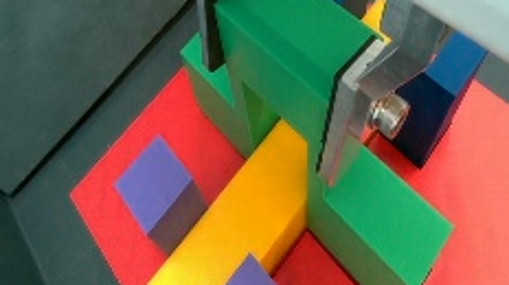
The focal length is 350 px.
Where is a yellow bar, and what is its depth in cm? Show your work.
Location: (262, 213)
Opposite edges: (203, 218), (273, 270)
Apparent span = sqrt((273 - 203)**2 + (270 - 218)**2) = 87 px
Physical span ~ 4.5 cm
Depth = focal length * physical span / apparent span = 350 * 4.5 / 87 = 18.1 cm
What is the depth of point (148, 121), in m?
0.251
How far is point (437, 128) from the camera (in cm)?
17.9
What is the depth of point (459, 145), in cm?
20.9
